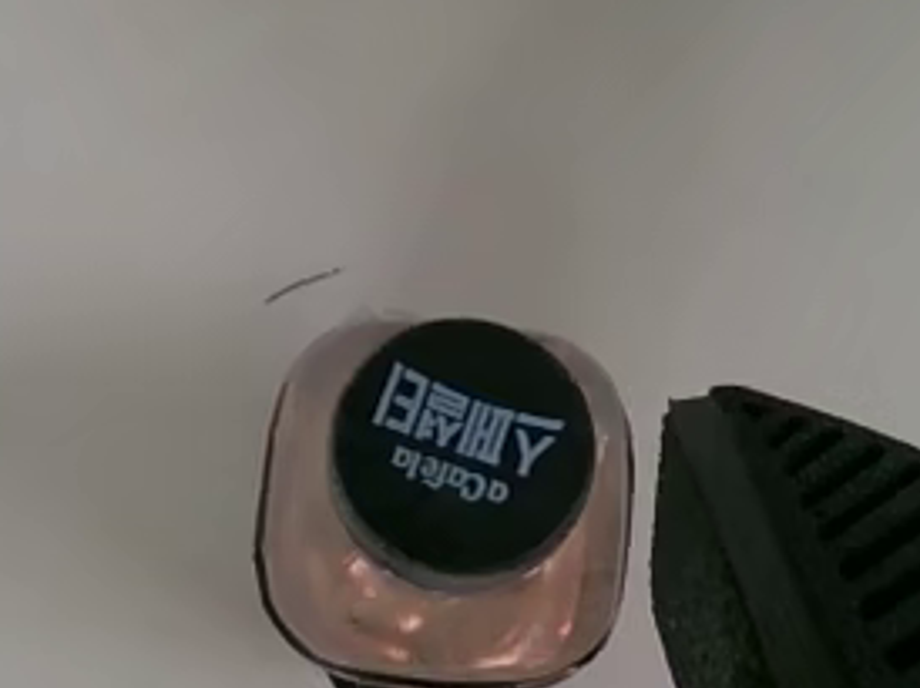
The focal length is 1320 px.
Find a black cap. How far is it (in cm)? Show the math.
Position in the image: (461, 451)
Endpoints: (334, 448), (592, 448)
Apparent span = 592 - 334 = 258 px
Actual span ≈ 3.9 cm
Distance = focal length * actual span / apparent span = 1320 * 3.9 / 258 = 20.0 cm
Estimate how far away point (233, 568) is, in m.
0.350
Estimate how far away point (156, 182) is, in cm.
38.0
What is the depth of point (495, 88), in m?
0.387
